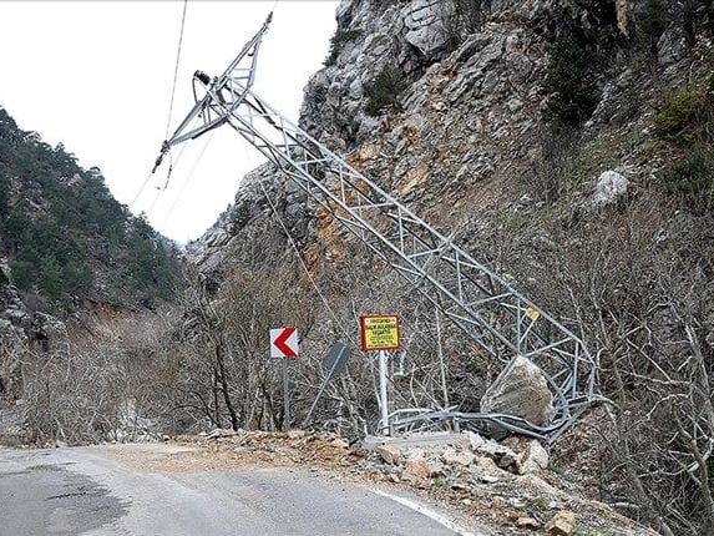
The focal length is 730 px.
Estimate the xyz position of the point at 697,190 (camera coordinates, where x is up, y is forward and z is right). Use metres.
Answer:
(1.98, 18.33, 8.65)

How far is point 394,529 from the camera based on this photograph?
633 cm

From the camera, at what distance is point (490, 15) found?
135ft

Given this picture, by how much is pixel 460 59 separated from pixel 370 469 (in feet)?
110

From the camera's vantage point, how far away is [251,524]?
22.3ft

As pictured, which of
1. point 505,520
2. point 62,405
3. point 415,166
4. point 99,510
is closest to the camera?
point 505,520

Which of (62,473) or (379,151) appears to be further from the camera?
(379,151)

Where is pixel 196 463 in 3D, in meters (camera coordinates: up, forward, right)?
(-3.02, 11.28, -2.49)

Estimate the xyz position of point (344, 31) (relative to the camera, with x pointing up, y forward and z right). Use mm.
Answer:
(17644, 54304, -926)

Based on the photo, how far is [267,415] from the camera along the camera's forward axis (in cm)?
2281

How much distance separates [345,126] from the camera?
45768mm

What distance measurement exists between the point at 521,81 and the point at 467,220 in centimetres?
1228

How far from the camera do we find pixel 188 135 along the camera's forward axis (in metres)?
13.5

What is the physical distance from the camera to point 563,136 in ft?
99.1

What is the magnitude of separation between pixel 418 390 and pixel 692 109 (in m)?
13.1

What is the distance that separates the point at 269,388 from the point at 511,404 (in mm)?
11049

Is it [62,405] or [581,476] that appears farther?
[62,405]

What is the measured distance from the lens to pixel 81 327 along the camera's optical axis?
227 ft

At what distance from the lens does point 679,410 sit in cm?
1127

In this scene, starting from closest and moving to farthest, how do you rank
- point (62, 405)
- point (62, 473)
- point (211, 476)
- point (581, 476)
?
point (211, 476) → point (62, 473) → point (581, 476) → point (62, 405)

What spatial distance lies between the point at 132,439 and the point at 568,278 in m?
18.3

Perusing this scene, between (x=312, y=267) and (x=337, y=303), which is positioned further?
(x=312, y=267)

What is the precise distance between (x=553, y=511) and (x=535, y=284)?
12.2 m
